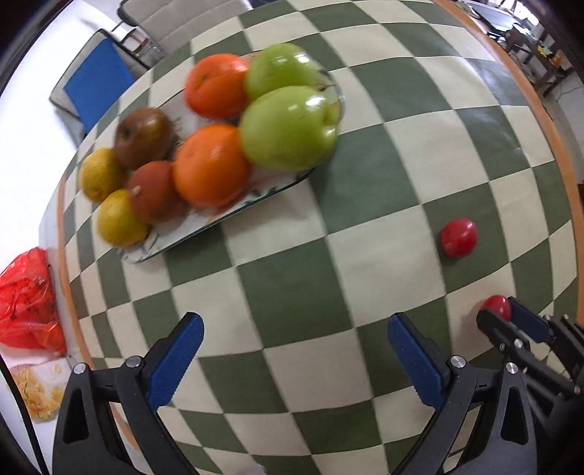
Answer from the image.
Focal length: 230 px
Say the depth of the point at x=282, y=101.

About 101mm.

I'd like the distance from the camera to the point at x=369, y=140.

Roughly 156mm from the viewpoint.

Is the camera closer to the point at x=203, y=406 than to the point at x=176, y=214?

No

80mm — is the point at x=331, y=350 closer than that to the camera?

No

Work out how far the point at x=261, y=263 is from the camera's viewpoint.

It's 174mm away.

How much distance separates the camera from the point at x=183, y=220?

It's roughly 176mm from the lens.

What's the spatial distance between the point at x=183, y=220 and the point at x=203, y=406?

Estimated: 203mm.

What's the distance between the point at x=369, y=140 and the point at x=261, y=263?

130mm or so.

